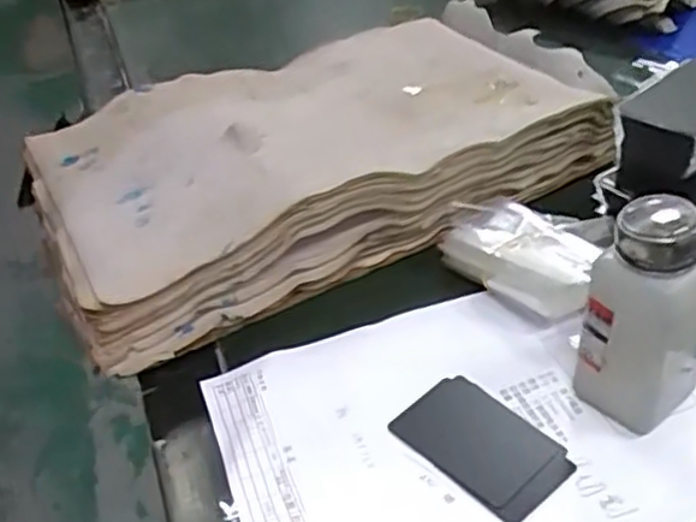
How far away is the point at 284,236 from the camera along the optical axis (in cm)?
51.9

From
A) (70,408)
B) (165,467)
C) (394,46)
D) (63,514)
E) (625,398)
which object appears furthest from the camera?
(70,408)

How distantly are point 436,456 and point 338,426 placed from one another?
63mm

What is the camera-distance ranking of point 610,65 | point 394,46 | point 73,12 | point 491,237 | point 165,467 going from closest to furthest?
point 165,467 < point 491,237 < point 394,46 < point 610,65 < point 73,12

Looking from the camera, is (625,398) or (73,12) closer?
(625,398)

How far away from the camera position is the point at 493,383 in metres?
0.48

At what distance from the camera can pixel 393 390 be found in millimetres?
475

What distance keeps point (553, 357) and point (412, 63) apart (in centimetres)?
32.1

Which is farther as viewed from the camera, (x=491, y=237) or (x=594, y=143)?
(x=594, y=143)

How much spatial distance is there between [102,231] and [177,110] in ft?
0.47

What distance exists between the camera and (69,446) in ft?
4.76

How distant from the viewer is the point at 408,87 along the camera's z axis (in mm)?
658

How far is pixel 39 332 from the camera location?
1694 mm

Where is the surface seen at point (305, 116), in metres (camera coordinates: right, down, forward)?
(-0.034, -0.116, 0.630)

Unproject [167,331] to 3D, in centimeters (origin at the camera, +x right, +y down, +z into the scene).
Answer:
(-11.7, 4.6, 50.8)

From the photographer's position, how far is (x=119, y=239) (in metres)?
0.53

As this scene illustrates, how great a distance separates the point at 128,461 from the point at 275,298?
39.74 inches

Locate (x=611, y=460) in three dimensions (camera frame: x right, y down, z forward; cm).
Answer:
(14.3, 10.8, 42.1)

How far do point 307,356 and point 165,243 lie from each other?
12.3 cm

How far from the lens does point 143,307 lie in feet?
1.62

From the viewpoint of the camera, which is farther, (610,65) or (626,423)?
(610,65)

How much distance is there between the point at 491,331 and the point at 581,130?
19.6 centimetres

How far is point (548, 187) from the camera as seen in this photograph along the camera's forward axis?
0.62 m
